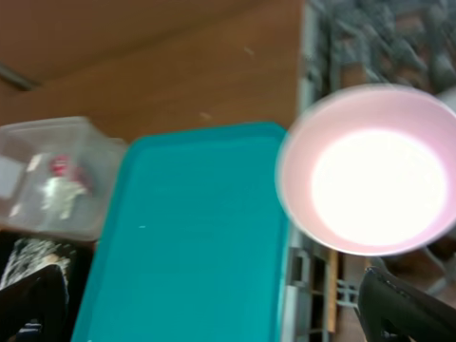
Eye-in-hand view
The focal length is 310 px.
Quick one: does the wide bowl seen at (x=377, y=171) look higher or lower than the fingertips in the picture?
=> Higher
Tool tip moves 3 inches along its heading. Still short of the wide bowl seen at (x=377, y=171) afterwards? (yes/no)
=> Yes
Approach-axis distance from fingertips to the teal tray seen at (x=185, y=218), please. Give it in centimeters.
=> 29.2 centimeters
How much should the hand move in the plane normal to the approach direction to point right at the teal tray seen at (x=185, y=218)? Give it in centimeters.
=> Left by 3.7 centimeters and down by 17.0 centimeters
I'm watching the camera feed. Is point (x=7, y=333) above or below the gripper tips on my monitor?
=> Below
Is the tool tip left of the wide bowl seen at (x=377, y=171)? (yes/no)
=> Yes
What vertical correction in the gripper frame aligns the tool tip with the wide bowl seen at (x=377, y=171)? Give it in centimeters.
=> Down by 2.3 centimeters
